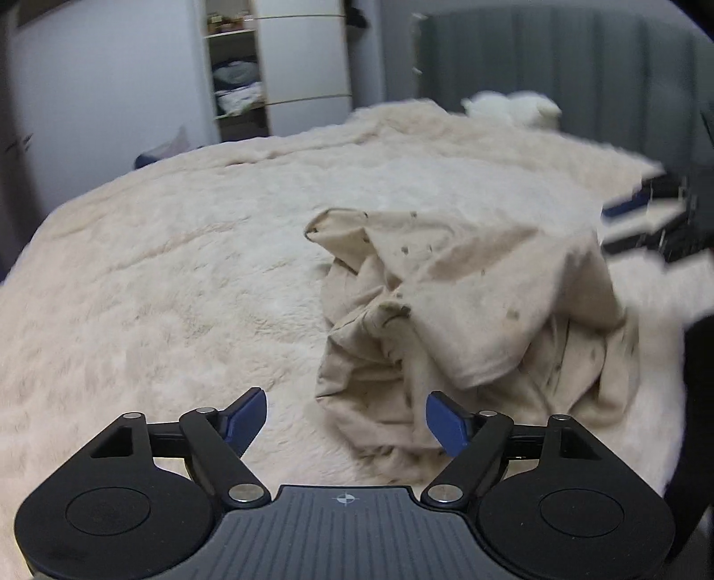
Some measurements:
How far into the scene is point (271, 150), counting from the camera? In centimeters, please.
116.4 centimetres.
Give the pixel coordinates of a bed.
(156, 268)
